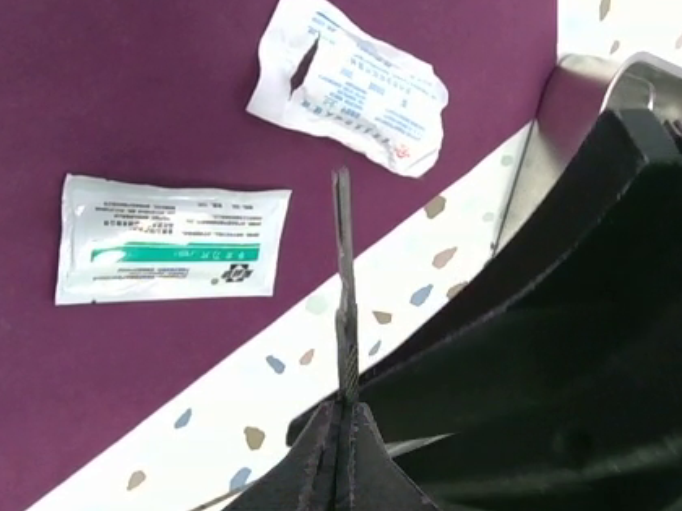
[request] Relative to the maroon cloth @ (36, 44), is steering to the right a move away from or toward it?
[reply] away from
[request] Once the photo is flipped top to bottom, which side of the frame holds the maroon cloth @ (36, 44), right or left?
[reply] left
